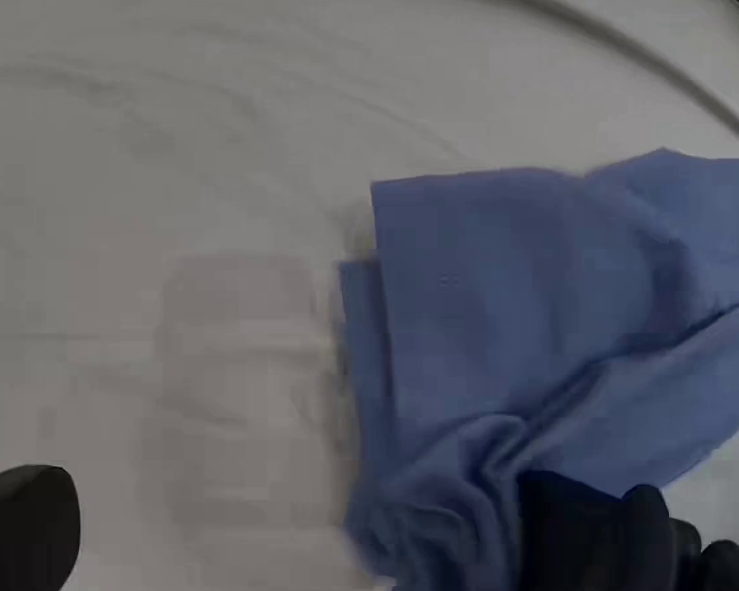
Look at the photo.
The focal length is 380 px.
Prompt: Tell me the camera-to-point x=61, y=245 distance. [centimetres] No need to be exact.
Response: 13 centimeters.

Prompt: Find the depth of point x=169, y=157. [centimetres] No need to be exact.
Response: 14 centimeters.

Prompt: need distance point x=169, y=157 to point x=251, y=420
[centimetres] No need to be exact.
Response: 12 centimeters.

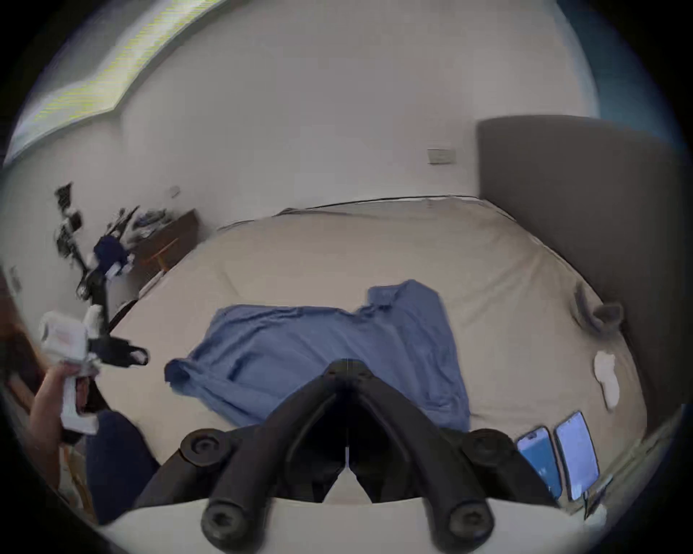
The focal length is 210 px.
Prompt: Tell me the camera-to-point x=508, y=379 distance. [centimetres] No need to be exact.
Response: 27 centimeters.

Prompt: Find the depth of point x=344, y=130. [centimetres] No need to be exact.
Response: 103 centimeters.

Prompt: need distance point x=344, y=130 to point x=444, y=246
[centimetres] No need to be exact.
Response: 93 centimeters.

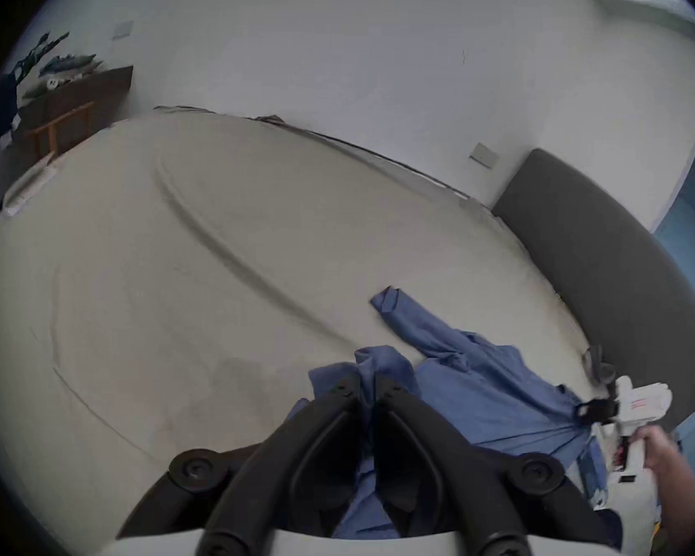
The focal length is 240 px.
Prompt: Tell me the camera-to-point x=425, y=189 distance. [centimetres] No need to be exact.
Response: 92 centimeters.

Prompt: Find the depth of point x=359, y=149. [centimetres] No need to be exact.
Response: 100 centimeters.

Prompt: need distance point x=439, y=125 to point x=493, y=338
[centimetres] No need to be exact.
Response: 103 centimeters.

